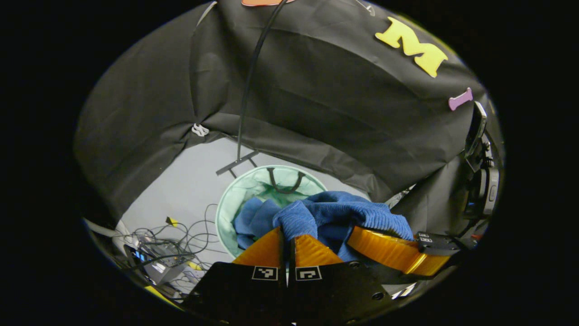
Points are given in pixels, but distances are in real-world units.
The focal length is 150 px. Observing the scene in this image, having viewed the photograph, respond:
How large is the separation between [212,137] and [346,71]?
0.867m

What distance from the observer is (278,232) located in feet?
0.408

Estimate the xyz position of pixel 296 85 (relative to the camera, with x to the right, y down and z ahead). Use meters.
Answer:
(0.035, -0.389, 0.527)

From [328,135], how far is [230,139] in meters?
0.626

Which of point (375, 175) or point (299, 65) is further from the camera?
point (375, 175)

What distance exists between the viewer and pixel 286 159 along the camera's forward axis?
863mm

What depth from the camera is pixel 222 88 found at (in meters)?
0.605

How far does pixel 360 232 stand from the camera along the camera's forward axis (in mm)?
120

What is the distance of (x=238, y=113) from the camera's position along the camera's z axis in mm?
765

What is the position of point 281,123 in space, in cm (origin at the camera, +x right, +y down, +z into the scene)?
(-3.8, -25.7, 73.7)

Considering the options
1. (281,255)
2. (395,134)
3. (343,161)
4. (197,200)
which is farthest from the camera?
(343,161)

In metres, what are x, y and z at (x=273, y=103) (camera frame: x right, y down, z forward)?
(-0.072, -0.346, 0.637)

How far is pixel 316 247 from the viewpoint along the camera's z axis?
9.6cm

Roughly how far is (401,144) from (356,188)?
1.554 ft

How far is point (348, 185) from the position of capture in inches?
36.85

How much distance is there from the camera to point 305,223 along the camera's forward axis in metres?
0.129

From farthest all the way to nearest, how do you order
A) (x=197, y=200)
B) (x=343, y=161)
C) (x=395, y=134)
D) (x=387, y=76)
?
1. (x=343, y=161)
2. (x=197, y=200)
3. (x=395, y=134)
4. (x=387, y=76)

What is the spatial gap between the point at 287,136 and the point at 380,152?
54.3 cm

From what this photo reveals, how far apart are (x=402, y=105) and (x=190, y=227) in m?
1.288

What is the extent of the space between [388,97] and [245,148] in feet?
2.744

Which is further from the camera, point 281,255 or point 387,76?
point 387,76

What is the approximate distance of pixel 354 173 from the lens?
89.2 centimetres

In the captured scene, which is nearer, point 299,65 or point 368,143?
point 299,65
